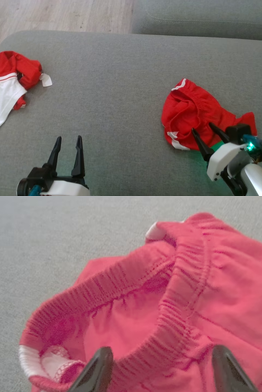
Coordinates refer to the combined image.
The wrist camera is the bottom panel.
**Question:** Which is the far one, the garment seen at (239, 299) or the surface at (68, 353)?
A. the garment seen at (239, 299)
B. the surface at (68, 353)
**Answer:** B

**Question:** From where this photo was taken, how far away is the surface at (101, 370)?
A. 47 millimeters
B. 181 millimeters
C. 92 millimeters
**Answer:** C

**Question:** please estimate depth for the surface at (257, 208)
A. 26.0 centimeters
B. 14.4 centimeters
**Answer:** A

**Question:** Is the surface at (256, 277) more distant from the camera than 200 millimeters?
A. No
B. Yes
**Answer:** A

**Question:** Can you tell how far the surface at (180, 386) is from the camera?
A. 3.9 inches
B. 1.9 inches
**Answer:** A

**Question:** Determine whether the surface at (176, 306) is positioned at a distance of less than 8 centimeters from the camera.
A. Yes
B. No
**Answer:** B

